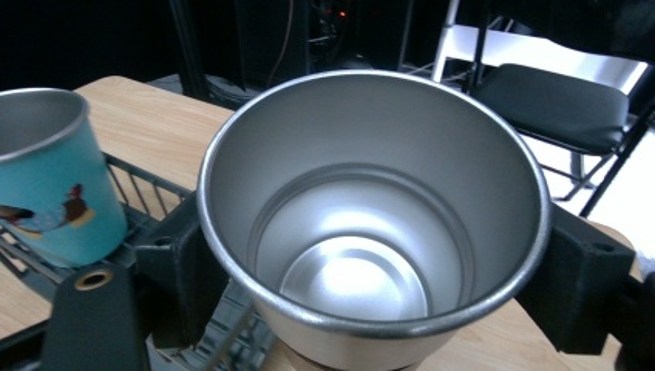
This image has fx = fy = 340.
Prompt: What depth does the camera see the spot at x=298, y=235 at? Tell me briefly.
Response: Close to 129 millimeters.

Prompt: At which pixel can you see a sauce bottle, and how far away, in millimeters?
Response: I can't see the sauce bottle here.

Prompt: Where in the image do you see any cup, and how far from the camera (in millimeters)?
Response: x=371, y=224, 133 millimeters

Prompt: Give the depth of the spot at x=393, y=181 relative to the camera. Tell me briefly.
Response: 120 millimeters or so.

